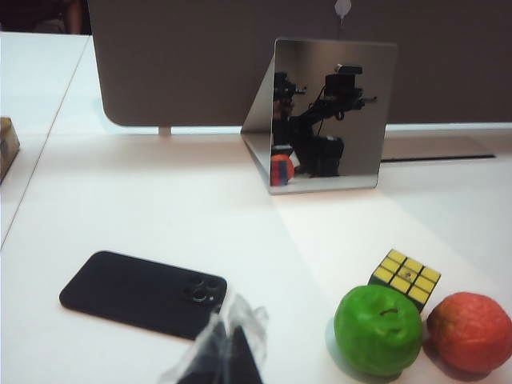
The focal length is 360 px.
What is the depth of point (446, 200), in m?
0.624
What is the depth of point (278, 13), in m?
0.615
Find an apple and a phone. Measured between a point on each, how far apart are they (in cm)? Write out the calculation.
Apple: at (378, 322), depth ≈ 31.8 cm
Phone: at (150, 295), depth ≈ 38.8 cm
Gap across the image ≈ 22.0 cm
Depth gap = 38.8 − 31.8 = 7.0 cm
Total distance = √(gap across the image² + depth gap²) = √(22.0² + 7.0²) = 23.1 cm
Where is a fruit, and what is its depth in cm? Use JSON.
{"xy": [470, 328], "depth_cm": 33.5}
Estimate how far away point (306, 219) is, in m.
0.538
